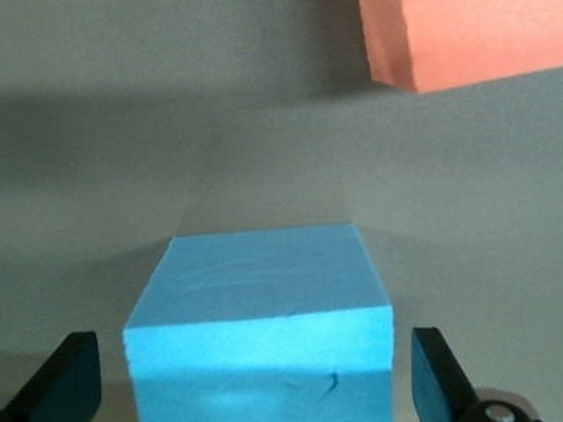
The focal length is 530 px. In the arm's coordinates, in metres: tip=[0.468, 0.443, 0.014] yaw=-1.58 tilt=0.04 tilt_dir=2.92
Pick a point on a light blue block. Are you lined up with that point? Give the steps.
Light blue block: pixel (260, 343)
Where the gripper would land: (255, 339)
Error right in the picture: about 0.004 m
Error up in the picture: about 0.021 m
Picture right, in the arm's axes = (cos(yaw), sin(yaw)) = (cos(-1.58), sin(-1.58)) = (-0.009, -1.000)
Picture up, in the arm's axes = (-sin(yaw), cos(yaw)) = (1.000, -0.009)
Move = error right * picture right + error up * picture up = 0.004 * (-0.009, -1.000) + 0.021 * (1.000, -0.009) = (0.021, -0.004) m
New position = tip + move = (0.468, 0.443) + (0.021, -0.004) = (0.489, 0.439) m
Distance to move = sqrt(0.021^2 + (-0.004)^2) = 0.021 m
Lined up (within 0.02 m)? 0.021 >= 0.02, so no
